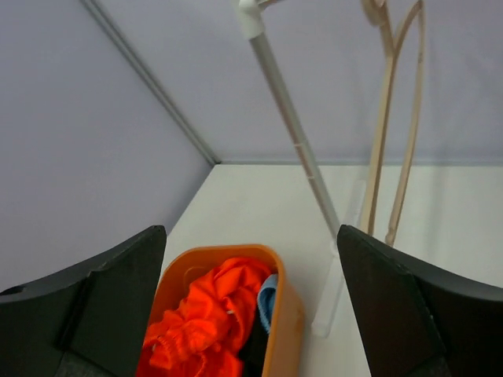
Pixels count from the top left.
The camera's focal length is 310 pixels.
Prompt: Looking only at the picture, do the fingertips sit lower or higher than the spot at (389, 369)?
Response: higher

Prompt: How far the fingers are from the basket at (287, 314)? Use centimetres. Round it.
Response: 38 centimetres

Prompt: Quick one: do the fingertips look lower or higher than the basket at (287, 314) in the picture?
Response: higher

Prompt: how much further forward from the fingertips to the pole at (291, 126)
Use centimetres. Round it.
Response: 26 centimetres

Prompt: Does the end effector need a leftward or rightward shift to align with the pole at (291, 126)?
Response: right

